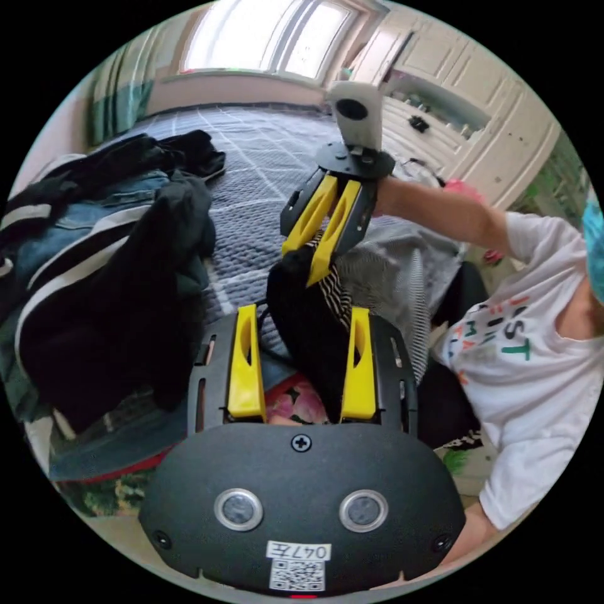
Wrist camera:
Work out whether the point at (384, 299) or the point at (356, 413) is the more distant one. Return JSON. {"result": "point at (384, 299)"}
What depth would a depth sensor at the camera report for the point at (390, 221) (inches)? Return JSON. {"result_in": 15.0}
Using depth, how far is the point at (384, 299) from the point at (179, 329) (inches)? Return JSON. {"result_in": 9.2}
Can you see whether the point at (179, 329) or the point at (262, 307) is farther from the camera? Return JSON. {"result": "point at (262, 307)"}
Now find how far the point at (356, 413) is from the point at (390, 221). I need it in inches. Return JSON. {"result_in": 17.9}
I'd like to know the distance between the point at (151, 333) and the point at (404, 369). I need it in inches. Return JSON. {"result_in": 5.5}
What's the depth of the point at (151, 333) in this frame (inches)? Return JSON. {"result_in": 3.2}
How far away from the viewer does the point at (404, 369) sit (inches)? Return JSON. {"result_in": 3.0}
